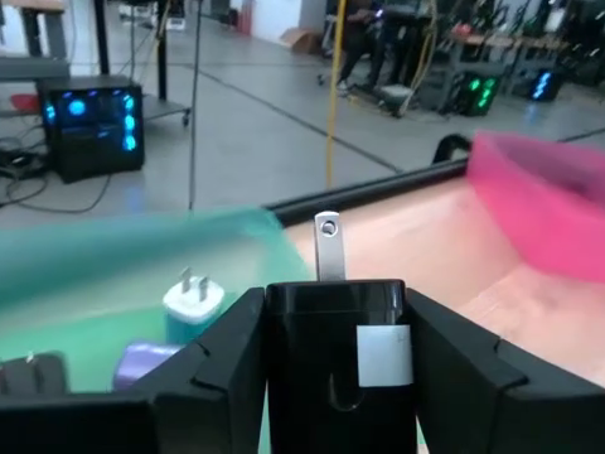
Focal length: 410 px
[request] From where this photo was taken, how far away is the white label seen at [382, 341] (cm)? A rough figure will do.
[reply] About 9 centimetres
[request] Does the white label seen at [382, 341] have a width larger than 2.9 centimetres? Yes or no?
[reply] No
